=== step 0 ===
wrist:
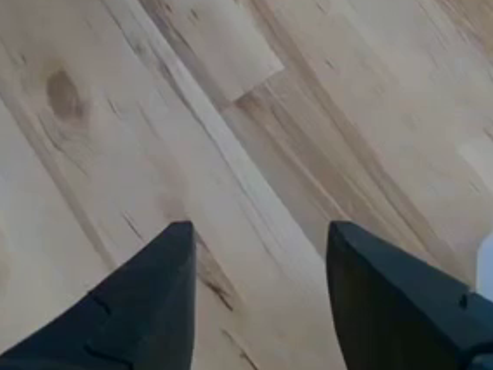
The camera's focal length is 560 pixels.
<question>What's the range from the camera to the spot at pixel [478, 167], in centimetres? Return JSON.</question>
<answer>{"answer_cm": 28.9}</answer>
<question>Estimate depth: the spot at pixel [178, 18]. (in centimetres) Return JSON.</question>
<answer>{"answer_cm": 31.4}</answer>
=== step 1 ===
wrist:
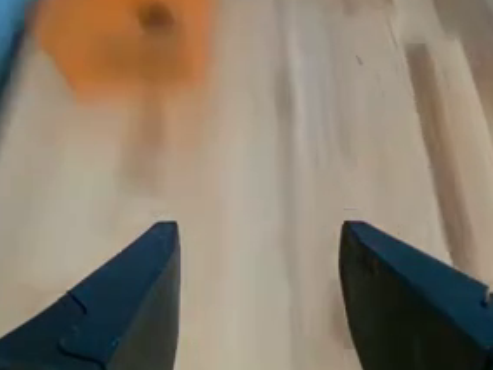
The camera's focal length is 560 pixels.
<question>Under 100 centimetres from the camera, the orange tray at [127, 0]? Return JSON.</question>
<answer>{"answer": true}</answer>
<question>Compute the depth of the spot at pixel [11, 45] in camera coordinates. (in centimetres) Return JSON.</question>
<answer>{"answer_cm": 48.4}</answer>
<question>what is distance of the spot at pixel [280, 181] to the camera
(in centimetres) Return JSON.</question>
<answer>{"answer_cm": 38.5}</answer>
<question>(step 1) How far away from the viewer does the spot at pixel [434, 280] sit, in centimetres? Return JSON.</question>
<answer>{"answer_cm": 8.2}</answer>
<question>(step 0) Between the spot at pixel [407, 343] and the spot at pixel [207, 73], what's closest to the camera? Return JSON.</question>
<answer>{"answer": "spot at pixel [407, 343]"}</answer>
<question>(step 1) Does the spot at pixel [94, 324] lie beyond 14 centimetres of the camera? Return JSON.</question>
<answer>{"answer": false}</answer>
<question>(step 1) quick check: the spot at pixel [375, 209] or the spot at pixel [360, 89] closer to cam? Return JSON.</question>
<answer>{"answer": "spot at pixel [375, 209]"}</answer>
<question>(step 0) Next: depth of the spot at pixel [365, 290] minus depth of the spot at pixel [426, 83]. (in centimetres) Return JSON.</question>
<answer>{"answer_cm": -21.1}</answer>
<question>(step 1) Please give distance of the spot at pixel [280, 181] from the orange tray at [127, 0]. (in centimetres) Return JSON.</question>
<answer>{"answer_cm": 23.9}</answer>
